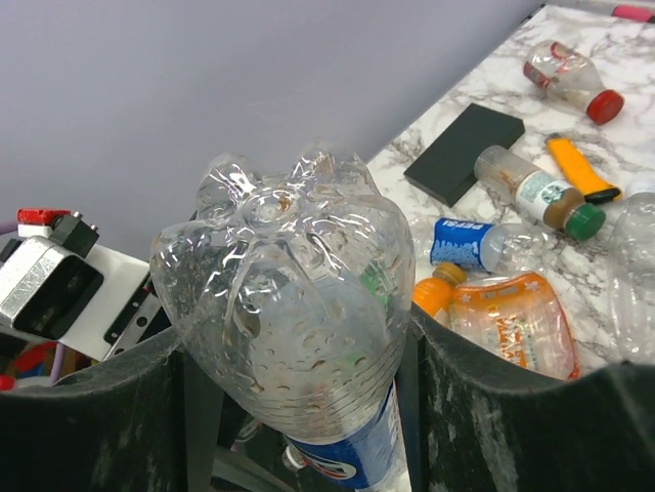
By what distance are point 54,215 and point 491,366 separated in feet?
0.707

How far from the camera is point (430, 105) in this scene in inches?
30.57

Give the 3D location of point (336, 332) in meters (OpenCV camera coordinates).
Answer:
(0.001, 0.018, 0.087)

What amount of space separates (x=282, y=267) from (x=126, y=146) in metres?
0.608

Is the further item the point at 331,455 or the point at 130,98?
the point at 130,98

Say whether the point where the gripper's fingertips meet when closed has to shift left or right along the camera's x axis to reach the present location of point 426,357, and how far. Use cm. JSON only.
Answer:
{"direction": "right", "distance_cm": 2.7}

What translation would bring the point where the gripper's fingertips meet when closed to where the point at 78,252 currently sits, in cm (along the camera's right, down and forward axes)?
(-12.2, -1.8, 5.2)

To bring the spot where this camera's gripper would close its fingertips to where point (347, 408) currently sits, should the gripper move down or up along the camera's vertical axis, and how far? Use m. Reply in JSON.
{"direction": "down", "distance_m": 0.022}

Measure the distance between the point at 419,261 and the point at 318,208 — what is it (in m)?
0.497

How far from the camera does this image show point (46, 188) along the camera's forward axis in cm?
57.9

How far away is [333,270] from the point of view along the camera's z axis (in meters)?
0.086

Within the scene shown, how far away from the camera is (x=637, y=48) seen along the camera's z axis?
55.7 cm

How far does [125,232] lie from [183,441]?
0.666 meters

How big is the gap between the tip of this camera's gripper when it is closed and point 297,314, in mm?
67

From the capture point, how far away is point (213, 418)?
4.28 inches

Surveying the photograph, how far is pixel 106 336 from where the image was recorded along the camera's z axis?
219 mm

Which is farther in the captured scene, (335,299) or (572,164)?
(572,164)

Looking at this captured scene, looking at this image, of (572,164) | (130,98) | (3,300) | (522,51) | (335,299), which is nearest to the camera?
(335,299)

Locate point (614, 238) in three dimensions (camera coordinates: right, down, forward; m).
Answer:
(0.321, -0.012, 0.449)

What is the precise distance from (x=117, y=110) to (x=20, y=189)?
7.06 inches

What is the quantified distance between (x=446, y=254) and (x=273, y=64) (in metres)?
0.388

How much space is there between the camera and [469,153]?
589mm

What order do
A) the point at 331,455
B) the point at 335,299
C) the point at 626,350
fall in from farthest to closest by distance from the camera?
1. the point at 626,350
2. the point at 331,455
3. the point at 335,299

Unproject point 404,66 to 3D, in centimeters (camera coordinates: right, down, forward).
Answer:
(13.1, -32.4, 70.7)

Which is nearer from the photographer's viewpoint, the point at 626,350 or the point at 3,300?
the point at 3,300

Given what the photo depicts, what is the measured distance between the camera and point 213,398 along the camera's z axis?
10.9 cm

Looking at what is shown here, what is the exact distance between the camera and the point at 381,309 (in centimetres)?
9.4
